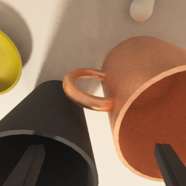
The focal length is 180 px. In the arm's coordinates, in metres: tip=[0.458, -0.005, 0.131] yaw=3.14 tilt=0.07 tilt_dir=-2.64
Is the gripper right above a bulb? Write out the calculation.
Bulb: at (142, 7)
Where the gripper would land: (92, 82)
Gap right in the image ≈ 0.045 m
Gap up in the image ≈ 0.078 m
Image right, in the arm's axes = (cos(yaw), sin(yaw)) = (cos(3.14), sin(3.14)) = (-1.000, 0.002)
Image up, in the arm's axes = (-sin(yaw), cos(yaw)) = (-0.002, -1.000)
Move = gap right * image right + gap up * image up = 0.045 * (-1.000, 0.002) + 0.078 * (-0.002, -1.000) = (-0.045, -0.078) m
Goal = tip + move = (0.458, -0.005) + (-0.045, -0.078) = (0.413, -0.083) m
Distance to move = sqrt((-0.045)^2 + (-0.078)^2) = 0.090 m
Lined up (within 0.02 m)? 0.090 >= 0.02, so no
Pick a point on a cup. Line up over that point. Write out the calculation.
Cup: at (42, 120)
Where the gripper would land: (92, 82)
Gap right in the image ≈ -0.034 m
Gap up in the image ≈ 0.015 m (as if seen from straight overhead; perspective puts the point's pixel below the landing spot)
Image right, in the arm's axes = (cos(yaw), sin(yaw)) = (cos(3.14), sin(3.14)) = (-1.000, 0.002)
Image up, in the arm's axes = (-sin(yaw), cos(yaw)) = (-0.002, -1.000)
Move = gap right * image right + gap up * image up = -0.034 * (-1.000, 0.002) + 0.015 * (-0.002, -1.000) = (0.034, -0.015) m
Goal = tip + move = (0.458, -0.005) + (0.034, -0.015) = (0.492, -0.020) m
Distance to move = sqrt(0.034^2 + (-0.015)^2) = 0.037 m
Lined up before the move (within 0.02 m)? 0.037 >= 0.02, so no
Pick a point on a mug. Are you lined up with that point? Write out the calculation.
Mug: at (160, 107)
Where the gripper would land: (92, 82)
Gap right in the image ≈ 0.077 m
Gap up in the image ≈ -0.028 m
Image right, in the arm's axes = (cos(yaw), sin(yaw)) = (cos(3.14), sin(3.14)) = (-1.000, 0.002)
Image up, in the arm's axes = (-sin(yaw), cos(yaw)) = (-0.002, -1.000)
Move = gap right * image right + gap up * image up = 0.077 * (-1.000, 0.002) + (-0.028) * (-0.002, -1.000) = (-0.077, 0.028) m
Goal = tip + move = (0.458, -0.005) + (-0.077, 0.028) = (0.381, 0.023) m
Distance to move = sqrt((-0.077)^2 + 0.028^2) = 0.082 m
Lined up (within 0.02 m)? 0.082 >= 0.02, so no
